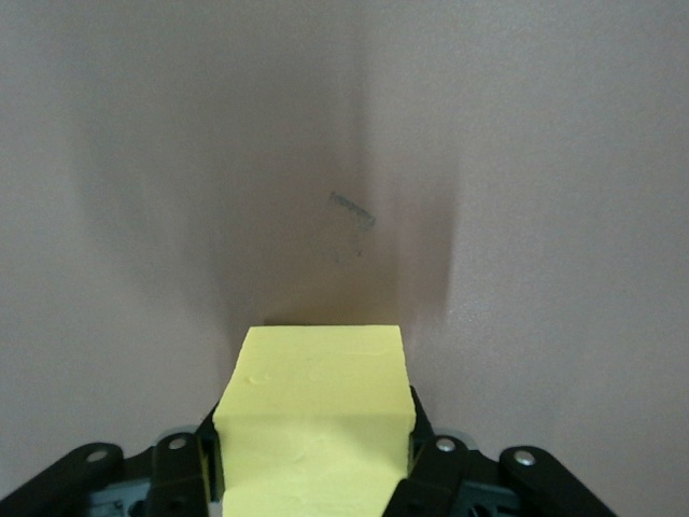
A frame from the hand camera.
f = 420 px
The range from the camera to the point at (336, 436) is 12 centimetres.
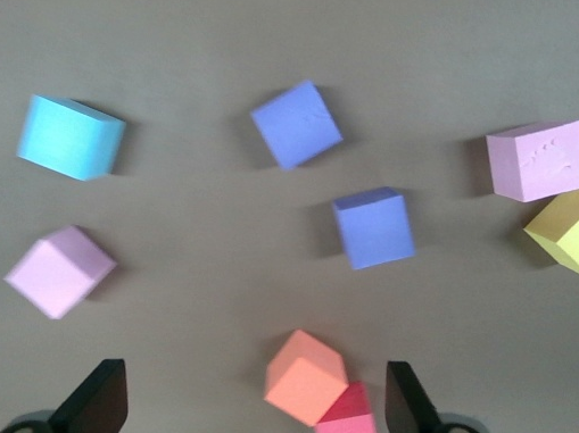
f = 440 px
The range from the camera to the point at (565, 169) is 40 centimetres.
